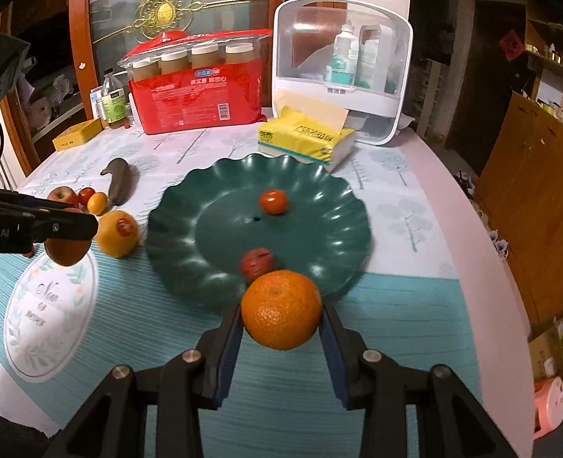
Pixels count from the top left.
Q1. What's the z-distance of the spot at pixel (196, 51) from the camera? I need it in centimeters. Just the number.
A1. 36.1

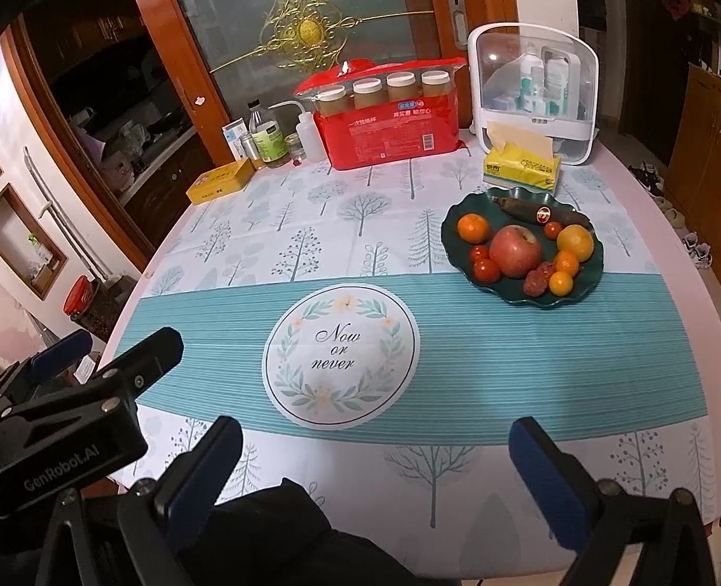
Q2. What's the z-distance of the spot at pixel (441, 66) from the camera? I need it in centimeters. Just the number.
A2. 47.8

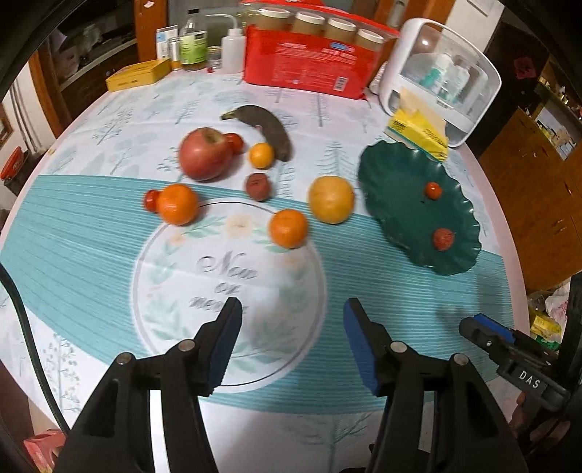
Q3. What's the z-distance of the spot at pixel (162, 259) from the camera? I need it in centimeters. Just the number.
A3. 20.4

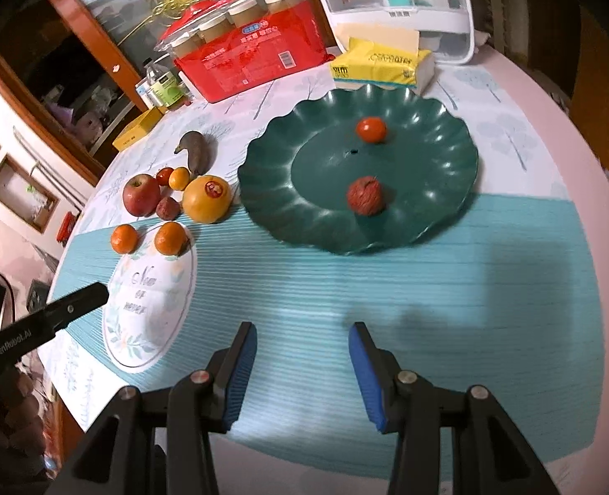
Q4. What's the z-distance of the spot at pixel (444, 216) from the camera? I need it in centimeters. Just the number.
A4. 15.9

